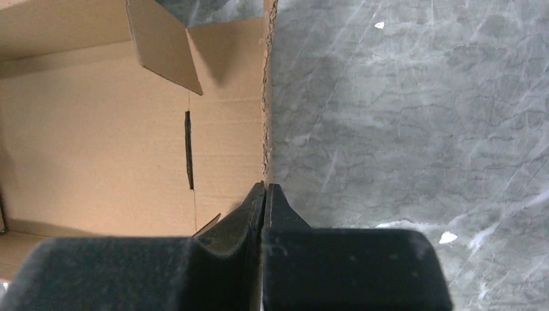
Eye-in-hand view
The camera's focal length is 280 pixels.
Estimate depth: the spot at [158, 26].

6.5 inches

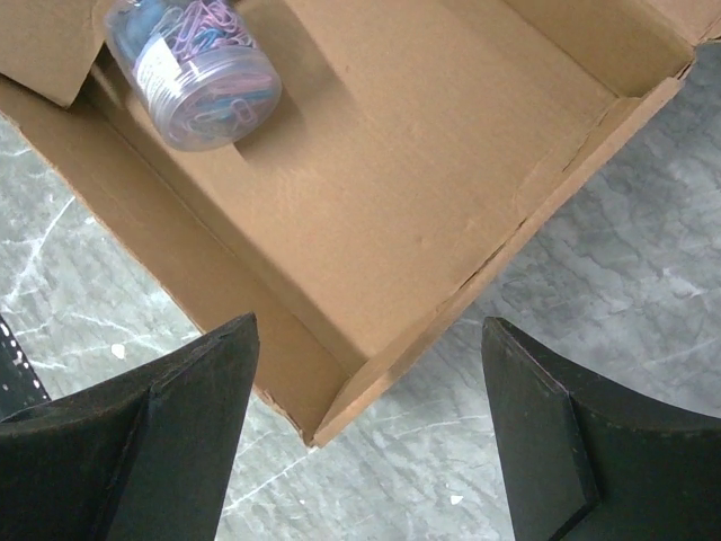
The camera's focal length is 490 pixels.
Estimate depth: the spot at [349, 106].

9.2 inches

